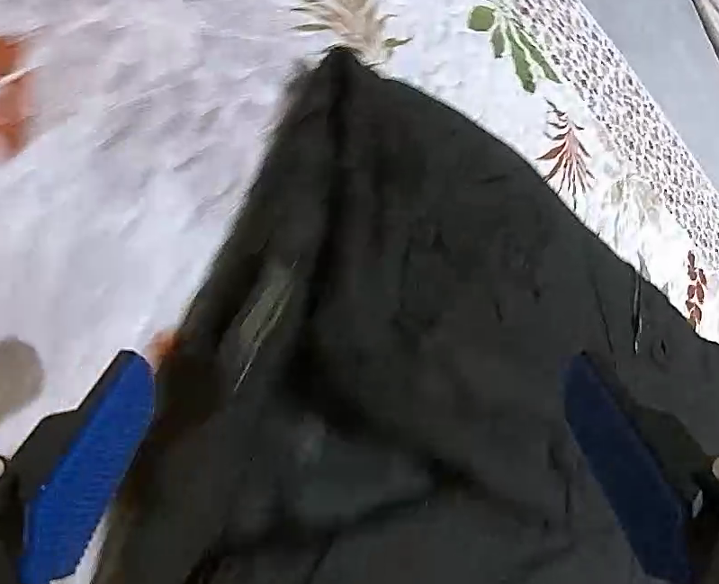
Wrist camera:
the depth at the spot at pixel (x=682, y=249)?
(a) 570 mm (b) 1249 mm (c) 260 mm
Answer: (a) 570 mm
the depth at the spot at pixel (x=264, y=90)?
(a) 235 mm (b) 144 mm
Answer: (a) 235 mm
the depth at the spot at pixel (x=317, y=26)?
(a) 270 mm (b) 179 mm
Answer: (a) 270 mm
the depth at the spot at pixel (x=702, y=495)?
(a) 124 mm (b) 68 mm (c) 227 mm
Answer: (b) 68 mm
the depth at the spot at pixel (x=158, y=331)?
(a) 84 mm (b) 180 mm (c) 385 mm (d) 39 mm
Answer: (b) 180 mm
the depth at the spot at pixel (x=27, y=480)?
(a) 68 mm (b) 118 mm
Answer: (a) 68 mm
